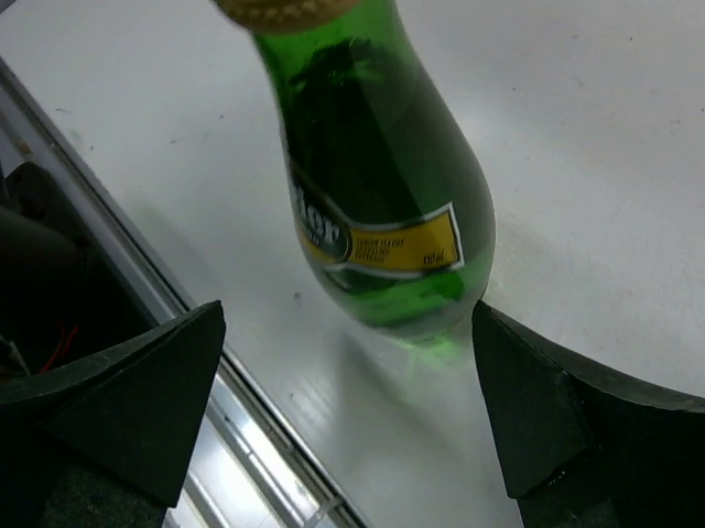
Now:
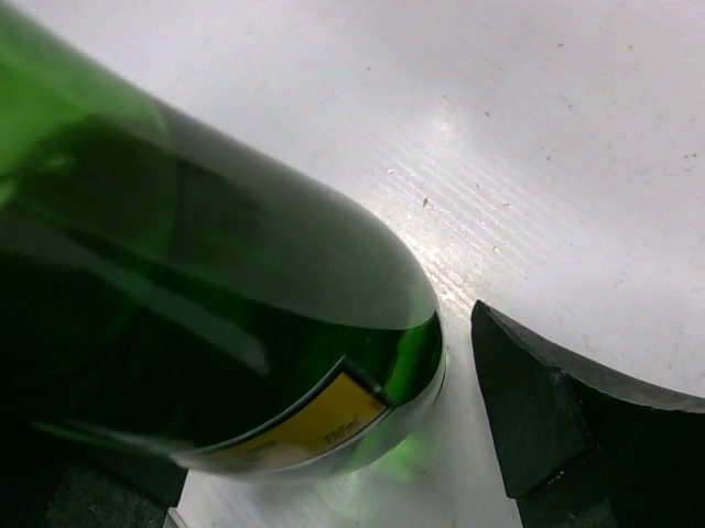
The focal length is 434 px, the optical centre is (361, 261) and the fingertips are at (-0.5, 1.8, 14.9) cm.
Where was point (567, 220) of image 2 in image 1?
[575, 170]
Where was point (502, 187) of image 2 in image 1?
[524, 145]
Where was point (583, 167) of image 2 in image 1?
[589, 130]
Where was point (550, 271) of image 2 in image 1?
[561, 206]
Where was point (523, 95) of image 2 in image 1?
[543, 75]
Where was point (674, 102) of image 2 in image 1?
[665, 81]
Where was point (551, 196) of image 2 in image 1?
[562, 151]
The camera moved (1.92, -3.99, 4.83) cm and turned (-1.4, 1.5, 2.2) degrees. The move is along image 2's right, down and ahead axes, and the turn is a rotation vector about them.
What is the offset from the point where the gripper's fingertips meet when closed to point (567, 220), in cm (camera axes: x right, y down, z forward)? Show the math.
In image 1: (575, 170)
Lens distortion: small
Without the rotation = (575, 170) rotated by (1.4, -1.5, -2.2) degrees = (558, 152)
Disparity in y = 152 − 220 = -68 px
Pixels from centre = 152 − 261 = -109 px
Depth = (focal length × move down − pixels from centre × move ahead) ÷ disparity = (434 × (-3.99) − (-109) × 4.83) ÷ (-68) = (-1731.66 − (-526.47)) ÷ (-68) = -1205.19 ÷ (-68) = 17.7 cm
Right of the camera = (x − centre x) × depth ÷ focal length = (567 − 361) × 17.7 ÷ 434 = 8.4 cm
Down from the camera = (y − centre y) × depth ÷ focal length = (220 − 261) × 17.7 ÷ 434 = -1.7 cm
From the fingertips = (right, down, depth) − fingertips = (8.4, -1.7, 17.7) − (-0.5, 1.8, 14.9) = (8.9, -3.5, 2.8) cm
Between the fingers? no
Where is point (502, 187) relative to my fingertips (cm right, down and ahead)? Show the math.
In image 1: (524, 145)
Lens distortion: small
Without the rotation = (524, 145) rotated by (1.4, -1.5, -2.2) degrees = (508, 129)
Disparity in y = 129 − 187 = -58 px
Pixels from centre = 129 − 261 = -132 px
Depth = (focal length × move down − pixels from centre × move ahead) ÷ disparity = (434 × (-3.99) − (-132) × 4.83) ÷ (-58) = (-1731.66 − (-637.56)) ÷ (-58) = -1094.1 ÷ (-58) = 18.9 cm
Right of the camera = (x − centre x) × depth ÷ focal length = (502 − 361) × 18.9 ÷ 434 = 6.1 cm
Down from the camera = (y − centre y) × depth ÷ focal length = (187 − 261) × 18.9 ÷ 434 = -3.2 cm
From the fingertips = (right, down, depth) − fingertips = (6.1, -3.2, 18.9) − (-0.5, 1.8, 14.9) = (6.6, -5.0, 4.0) cm
Between the fingers? no
